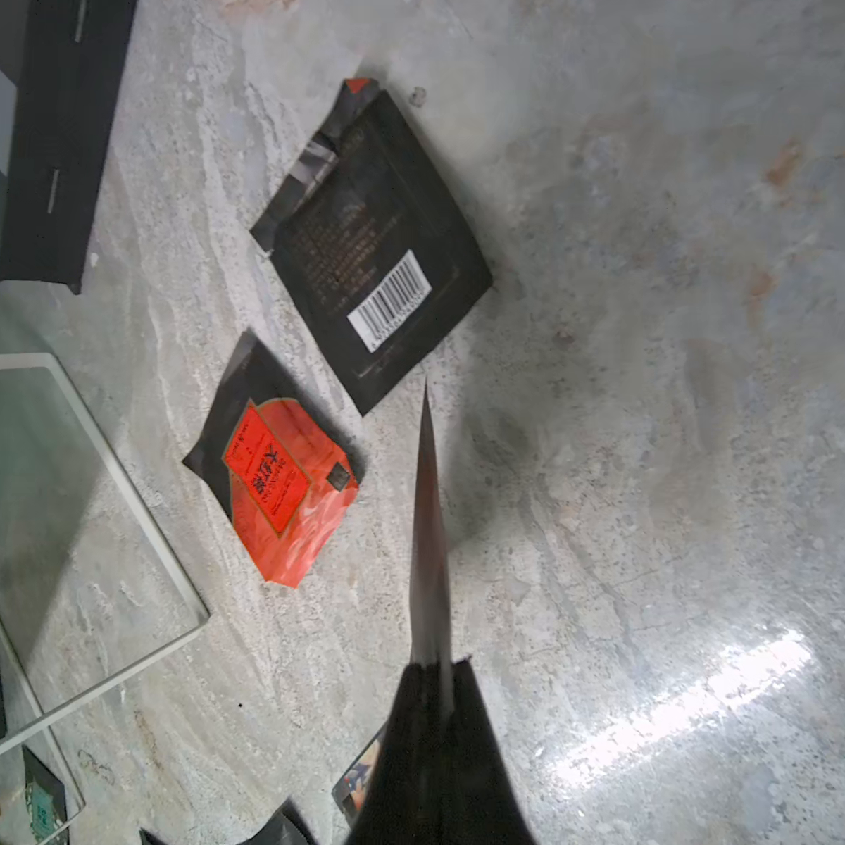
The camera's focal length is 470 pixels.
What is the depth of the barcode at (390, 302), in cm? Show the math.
Physical size ≈ 3.3 cm
Opposite edges: (359, 336), (421, 270)
Apparent size = √((421 − 359)² + (336 − 270)²) = 91 px
Distance = focal length × physical size ÷ apparent size = 470 × 3.3 ÷ 91 = 17.0 cm
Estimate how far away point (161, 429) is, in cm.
25.7
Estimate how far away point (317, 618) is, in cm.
21.7
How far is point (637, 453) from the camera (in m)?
0.142
